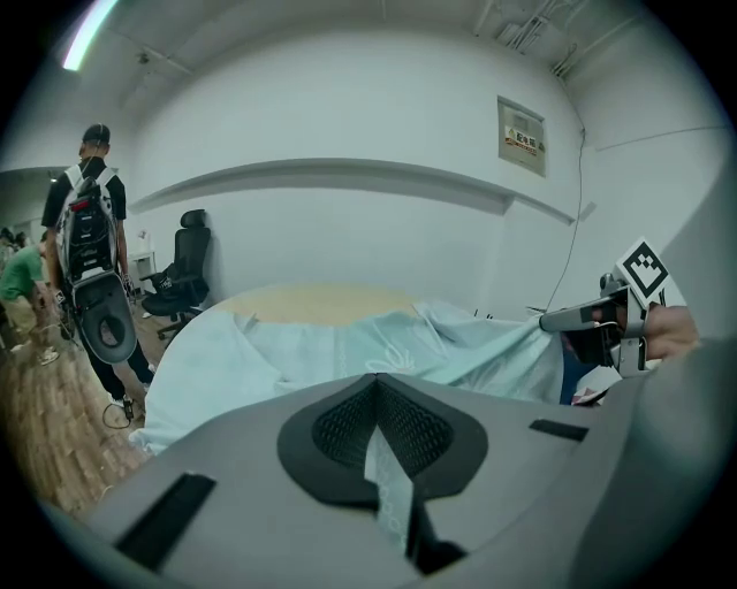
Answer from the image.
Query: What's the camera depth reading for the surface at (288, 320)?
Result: 46.9 cm.
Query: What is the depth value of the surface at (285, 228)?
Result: 120.0 cm.
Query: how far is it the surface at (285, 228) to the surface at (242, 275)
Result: 61.0 cm.
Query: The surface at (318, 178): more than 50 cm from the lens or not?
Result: Yes.
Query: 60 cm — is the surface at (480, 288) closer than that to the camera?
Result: No.
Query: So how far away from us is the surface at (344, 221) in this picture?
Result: 116.6 cm.
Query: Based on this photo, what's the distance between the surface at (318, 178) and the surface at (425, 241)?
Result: 88.3 cm.
